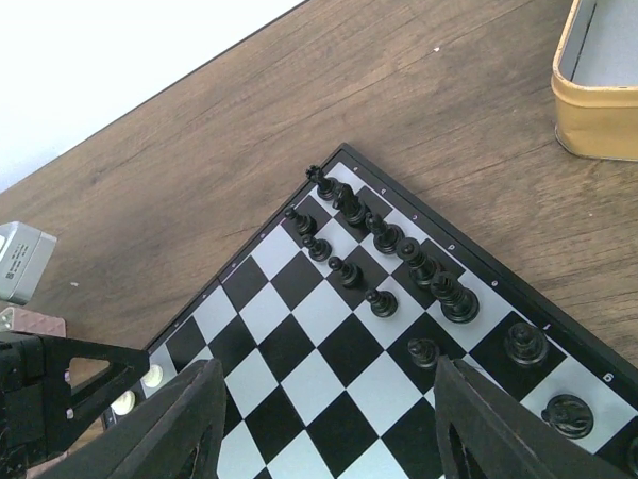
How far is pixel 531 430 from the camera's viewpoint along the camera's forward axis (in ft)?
0.204

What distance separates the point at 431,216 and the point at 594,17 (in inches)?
6.95

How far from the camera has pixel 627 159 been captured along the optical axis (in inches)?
8.76

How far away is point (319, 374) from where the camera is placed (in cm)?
24.6

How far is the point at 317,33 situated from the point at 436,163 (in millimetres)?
220

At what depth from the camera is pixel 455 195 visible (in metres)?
0.268

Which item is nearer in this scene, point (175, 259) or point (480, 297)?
point (480, 297)

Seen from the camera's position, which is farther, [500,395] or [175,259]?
[175,259]

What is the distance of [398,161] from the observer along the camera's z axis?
0.991 ft

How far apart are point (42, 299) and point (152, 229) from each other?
0.172 metres

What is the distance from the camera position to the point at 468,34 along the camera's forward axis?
31.9 cm

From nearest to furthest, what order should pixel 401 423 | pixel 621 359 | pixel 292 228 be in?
pixel 621 359
pixel 401 423
pixel 292 228

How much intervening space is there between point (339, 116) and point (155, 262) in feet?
0.712

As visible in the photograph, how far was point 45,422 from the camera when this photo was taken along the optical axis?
0.216 metres

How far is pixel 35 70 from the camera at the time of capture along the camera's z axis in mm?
519

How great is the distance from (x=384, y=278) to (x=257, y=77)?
0.290 meters

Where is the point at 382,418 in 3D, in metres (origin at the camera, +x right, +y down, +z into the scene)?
(0.033, 0.094, 0.218)

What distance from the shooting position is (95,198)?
0.501m

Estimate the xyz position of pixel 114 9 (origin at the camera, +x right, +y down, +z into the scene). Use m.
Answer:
(-0.233, -0.262, 0.466)

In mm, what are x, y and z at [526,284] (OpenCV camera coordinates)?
(106, 23, 210)

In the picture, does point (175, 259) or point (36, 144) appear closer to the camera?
point (175, 259)

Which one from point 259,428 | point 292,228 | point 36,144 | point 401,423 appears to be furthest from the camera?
point 36,144

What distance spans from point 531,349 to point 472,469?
12.6cm
